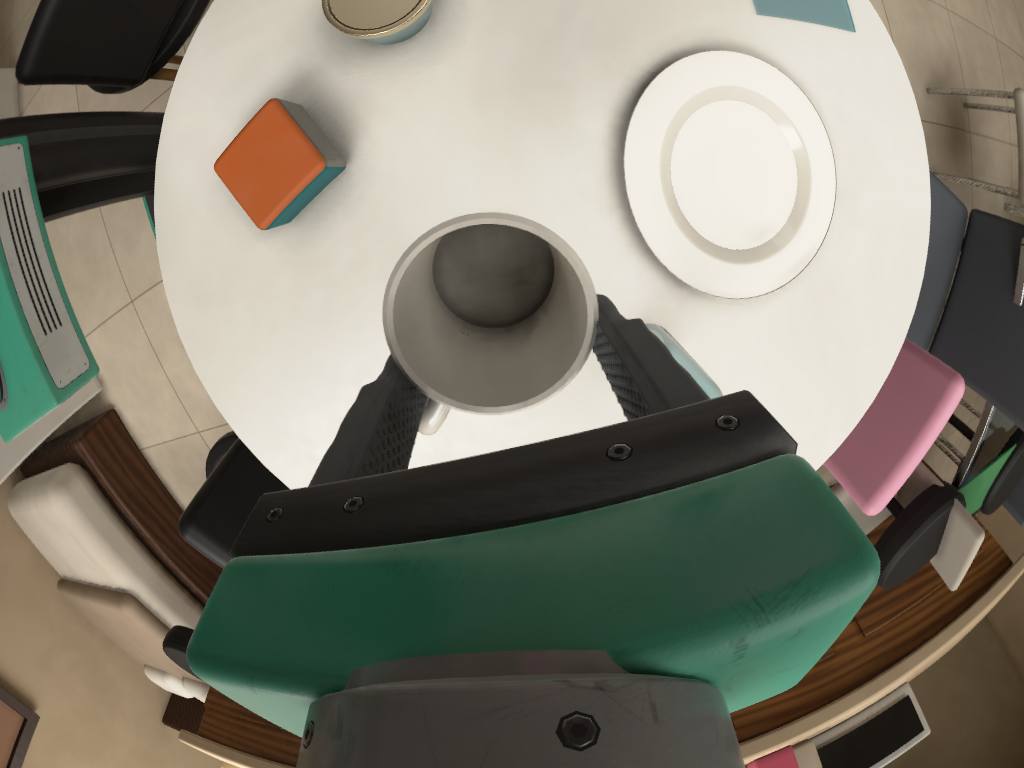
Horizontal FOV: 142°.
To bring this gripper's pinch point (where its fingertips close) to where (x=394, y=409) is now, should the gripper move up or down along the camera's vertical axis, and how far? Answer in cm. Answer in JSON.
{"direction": "down", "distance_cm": 2.8}

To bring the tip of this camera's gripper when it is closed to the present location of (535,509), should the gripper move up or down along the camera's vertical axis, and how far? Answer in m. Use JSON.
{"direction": "down", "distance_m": 0.038}

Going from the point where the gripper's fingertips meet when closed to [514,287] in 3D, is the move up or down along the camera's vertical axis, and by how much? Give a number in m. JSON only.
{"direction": "up", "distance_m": 0.035}

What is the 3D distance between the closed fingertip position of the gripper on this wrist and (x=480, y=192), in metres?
0.228

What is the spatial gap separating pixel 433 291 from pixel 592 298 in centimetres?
10.7

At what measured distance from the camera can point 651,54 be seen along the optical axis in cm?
28.3

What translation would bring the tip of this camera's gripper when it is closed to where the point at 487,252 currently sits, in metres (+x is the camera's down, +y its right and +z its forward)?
(-0.053, -0.009, 0.032)

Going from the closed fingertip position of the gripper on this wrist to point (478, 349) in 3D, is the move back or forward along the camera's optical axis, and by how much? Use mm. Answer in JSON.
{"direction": "forward", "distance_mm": 26}

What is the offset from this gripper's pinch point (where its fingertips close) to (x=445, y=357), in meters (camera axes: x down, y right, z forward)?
(0.007, -0.027, 0.003)

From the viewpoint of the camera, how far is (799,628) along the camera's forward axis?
0.114 feet

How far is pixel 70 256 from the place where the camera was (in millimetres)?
927

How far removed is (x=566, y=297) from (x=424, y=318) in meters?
0.068

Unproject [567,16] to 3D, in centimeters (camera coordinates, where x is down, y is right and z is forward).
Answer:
(-33.3, 5.0, 26.6)

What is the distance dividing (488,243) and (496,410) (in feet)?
0.328

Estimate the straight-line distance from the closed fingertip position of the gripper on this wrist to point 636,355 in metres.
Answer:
0.080

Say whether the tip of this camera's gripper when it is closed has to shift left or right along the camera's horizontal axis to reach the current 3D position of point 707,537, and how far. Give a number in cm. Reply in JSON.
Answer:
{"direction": "right", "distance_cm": 3.0}

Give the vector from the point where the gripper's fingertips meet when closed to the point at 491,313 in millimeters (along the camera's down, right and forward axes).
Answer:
(-22, -8, 49)

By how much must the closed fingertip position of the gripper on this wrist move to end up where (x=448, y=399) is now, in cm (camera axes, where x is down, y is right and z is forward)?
(2.5, -2.1, -2.2)

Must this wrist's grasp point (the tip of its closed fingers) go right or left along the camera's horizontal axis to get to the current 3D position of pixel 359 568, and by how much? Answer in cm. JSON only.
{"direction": "left", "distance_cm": 2.0}

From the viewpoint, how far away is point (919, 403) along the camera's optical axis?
506mm
